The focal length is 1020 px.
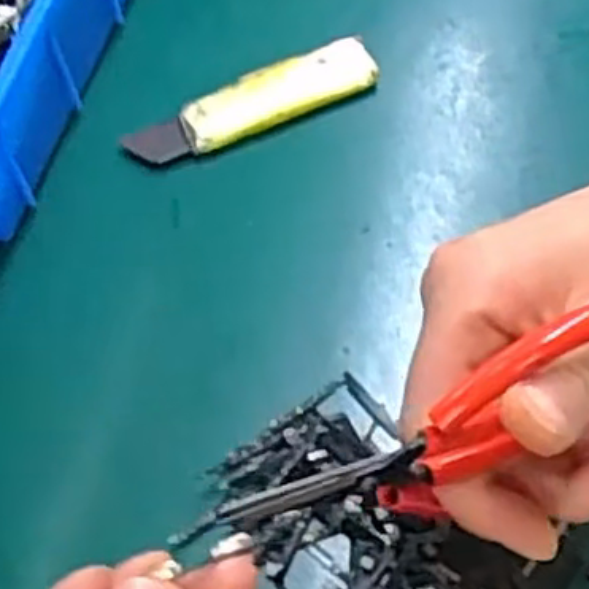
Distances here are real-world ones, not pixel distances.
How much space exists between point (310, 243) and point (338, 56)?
85 mm

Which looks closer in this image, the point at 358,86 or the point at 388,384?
the point at 388,384

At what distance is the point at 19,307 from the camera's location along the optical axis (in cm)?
38.6

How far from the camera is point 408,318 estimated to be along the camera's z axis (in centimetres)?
38.1

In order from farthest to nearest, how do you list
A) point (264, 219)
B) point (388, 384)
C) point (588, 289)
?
point (264, 219), point (388, 384), point (588, 289)

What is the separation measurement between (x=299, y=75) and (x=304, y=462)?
0.544 feet

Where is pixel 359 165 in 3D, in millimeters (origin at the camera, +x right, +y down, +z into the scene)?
(26, -52, 409)

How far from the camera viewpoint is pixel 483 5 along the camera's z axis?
44.2cm

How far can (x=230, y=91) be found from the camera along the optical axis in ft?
1.373

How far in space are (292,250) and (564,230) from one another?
15.1cm

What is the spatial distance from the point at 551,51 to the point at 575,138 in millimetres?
46

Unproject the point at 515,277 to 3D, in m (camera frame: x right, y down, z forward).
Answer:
(0.056, -0.004, 0.256)

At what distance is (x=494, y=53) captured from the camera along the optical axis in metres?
0.431

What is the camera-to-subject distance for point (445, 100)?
1.386 ft

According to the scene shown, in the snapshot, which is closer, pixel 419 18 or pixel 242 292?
pixel 242 292

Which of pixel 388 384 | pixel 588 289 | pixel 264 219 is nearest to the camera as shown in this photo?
pixel 588 289

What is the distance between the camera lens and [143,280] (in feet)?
1.285

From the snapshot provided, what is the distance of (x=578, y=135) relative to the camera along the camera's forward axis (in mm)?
409

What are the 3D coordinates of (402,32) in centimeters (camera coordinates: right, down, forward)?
(4.7, -11.5, 43.8)

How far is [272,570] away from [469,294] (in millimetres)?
128

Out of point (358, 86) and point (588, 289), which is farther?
point (358, 86)

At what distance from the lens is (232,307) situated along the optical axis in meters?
0.390
